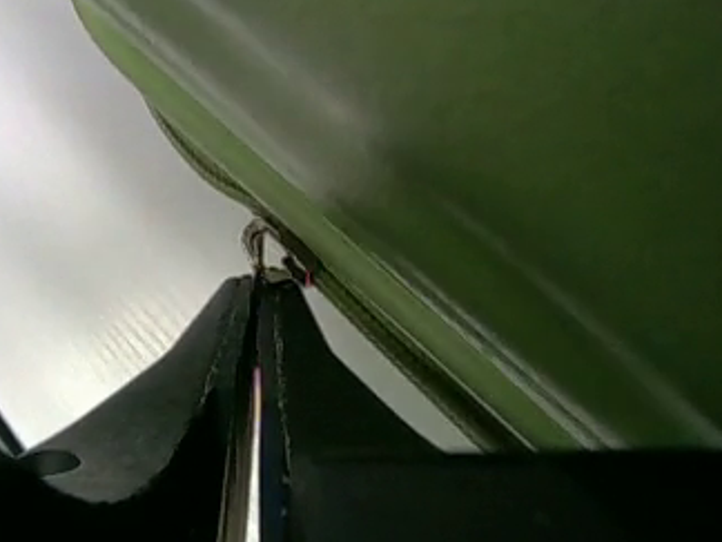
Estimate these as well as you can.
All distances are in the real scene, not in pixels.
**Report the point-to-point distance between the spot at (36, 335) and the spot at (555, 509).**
Around 26.8 centimetres, point to point.

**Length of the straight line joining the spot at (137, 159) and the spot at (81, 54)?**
Around 4.7 centimetres.

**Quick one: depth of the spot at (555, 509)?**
Around 3.4 centimetres.

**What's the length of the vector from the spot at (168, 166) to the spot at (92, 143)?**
I get 3.0 centimetres.

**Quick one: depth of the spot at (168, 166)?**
Roughly 27.9 centimetres.

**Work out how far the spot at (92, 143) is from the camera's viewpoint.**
I'd estimate 28.7 centimetres.

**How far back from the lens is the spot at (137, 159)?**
28.2 centimetres, roughly.

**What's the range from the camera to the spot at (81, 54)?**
Roughly 29.4 centimetres from the viewpoint.

